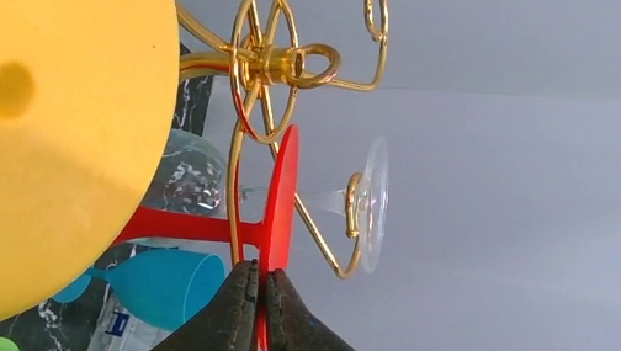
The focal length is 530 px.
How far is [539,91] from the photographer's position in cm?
71.5

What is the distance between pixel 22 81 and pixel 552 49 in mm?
643

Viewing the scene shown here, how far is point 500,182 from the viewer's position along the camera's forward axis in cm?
70.0

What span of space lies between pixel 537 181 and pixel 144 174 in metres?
0.664

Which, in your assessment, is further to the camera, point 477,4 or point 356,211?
point 477,4

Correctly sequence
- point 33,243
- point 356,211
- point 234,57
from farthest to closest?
1. point 356,211
2. point 234,57
3. point 33,243

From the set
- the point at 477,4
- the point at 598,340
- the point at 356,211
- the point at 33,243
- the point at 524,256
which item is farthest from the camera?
the point at 524,256

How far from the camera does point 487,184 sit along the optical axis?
0.706m

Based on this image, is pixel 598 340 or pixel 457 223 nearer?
pixel 598 340

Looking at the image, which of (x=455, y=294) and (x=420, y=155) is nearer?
(x=455, y=294)

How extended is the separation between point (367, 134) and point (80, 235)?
699 mm

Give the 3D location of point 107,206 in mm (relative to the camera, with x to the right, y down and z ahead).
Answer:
(-37, 6, 95)

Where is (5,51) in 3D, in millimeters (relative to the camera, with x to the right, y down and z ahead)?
(-46, -19, 79)

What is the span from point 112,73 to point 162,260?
0.426 m

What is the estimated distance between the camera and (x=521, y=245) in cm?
67.1

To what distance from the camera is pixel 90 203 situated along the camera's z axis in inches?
3.61

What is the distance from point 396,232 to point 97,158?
64.9 centimetres

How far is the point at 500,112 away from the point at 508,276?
0.215 meters

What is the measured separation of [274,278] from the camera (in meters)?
0.129

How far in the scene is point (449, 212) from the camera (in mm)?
709

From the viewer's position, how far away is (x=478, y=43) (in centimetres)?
64.1

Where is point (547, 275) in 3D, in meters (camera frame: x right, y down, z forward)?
(0.283, 0.121, 0.653)

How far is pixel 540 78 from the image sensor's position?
686 millimetres
